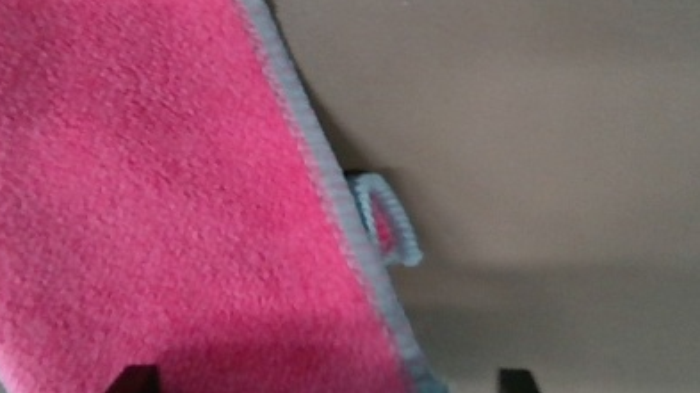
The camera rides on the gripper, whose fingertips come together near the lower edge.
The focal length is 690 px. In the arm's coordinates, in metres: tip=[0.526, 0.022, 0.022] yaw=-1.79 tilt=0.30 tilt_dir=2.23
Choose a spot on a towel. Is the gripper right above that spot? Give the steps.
Towel: at (89, 121)
Going straight down, the gripper lands at: (334, 391)
Offset right in the picture: about -0.055 m
Offset up in the picture: about 0.065 m
Picture right, in the arm's axes = (cos(yaw), sin(yaw)) = (cos(-1.79), sin(-1.79)) = (-0.217, -0.976)
Picture up, in the arm's axes = (-sin(yaw), cos(yaw)) = (0.976, -0.217)
Move = offset right * picture right + offset up * picture up = -0.055 * (-0.217, -0.976) + 0.065 * (0.976, -0.217) = (0.075, 0.040) m
Goal = tip + move = (0.526, 0.022) + (0.075, 0.040) = (0.601, 0.062) m
Distance to move = sqrt(0.075^2 + 0.040^2) = 0.085 m
Lined up (within 0.02 m)? 0.085 >= 0.02, so no
